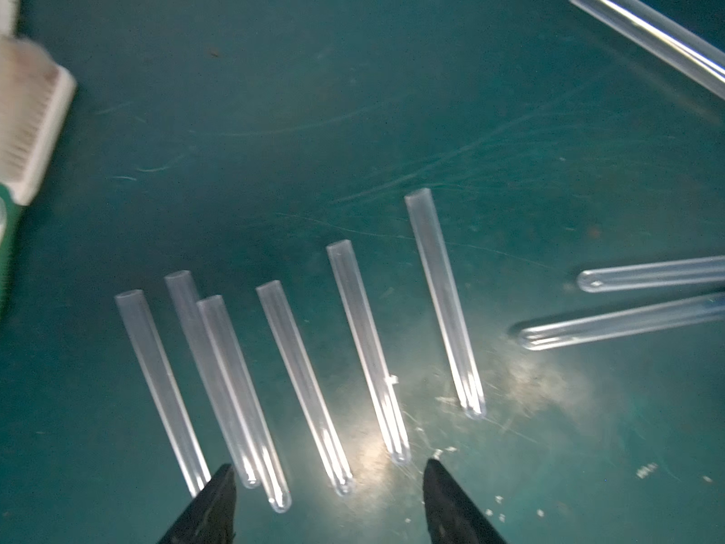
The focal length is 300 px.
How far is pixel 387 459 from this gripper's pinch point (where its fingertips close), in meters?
0.146

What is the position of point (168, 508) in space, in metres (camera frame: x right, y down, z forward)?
(-0.145, 0.165, 0.204)

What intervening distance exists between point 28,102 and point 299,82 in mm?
172

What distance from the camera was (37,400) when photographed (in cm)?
19.6

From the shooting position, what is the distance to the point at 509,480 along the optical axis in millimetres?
225

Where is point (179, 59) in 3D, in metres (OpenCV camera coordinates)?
(-0.127, -0.136, 0.202)

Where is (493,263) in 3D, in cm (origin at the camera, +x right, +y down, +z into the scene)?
(8.8, -0.5, 22.1)

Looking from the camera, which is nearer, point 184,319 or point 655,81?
point 184,319

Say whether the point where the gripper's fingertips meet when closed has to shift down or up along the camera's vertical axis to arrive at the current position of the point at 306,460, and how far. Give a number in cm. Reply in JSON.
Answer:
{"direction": "down", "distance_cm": 7.3}

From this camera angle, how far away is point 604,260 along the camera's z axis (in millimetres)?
227

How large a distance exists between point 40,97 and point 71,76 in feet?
0.098

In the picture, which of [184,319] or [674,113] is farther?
[674,113]

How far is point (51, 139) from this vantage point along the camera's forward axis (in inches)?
7.19

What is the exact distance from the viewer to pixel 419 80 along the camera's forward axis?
0.706ft

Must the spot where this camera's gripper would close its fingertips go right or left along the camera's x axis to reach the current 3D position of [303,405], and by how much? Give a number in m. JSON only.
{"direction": "left", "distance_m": 0.032}

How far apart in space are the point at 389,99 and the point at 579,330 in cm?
19.7

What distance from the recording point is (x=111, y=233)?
0.198m

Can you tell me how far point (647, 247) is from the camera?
229 mm

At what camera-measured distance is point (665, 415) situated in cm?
23.3

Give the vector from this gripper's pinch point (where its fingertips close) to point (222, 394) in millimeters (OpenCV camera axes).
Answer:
(-90, 27, 111)

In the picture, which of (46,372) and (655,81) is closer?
(46,372)

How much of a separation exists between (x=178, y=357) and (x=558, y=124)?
0.991 feet

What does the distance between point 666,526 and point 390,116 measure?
1.095ft

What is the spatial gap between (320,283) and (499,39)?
19.3 cm

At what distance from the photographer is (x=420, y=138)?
0.216m
